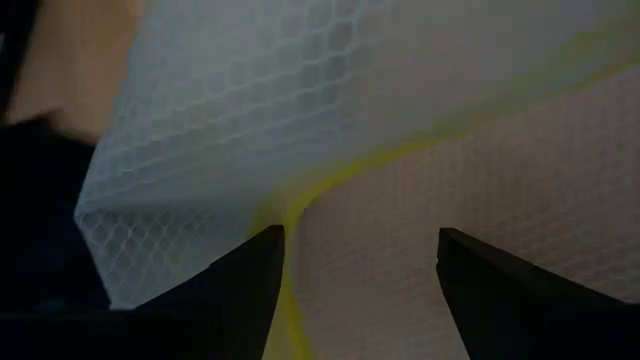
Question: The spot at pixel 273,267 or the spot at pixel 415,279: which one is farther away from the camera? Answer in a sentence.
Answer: The spot at pixel 415,279 is farther.

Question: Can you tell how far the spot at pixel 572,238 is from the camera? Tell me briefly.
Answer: Maybe 9.5 centimetres.

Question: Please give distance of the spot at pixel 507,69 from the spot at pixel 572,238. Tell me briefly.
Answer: Somewhere around 5.6 centimetres.

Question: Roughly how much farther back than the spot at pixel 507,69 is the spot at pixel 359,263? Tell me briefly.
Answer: 2.8 centimetres behind.

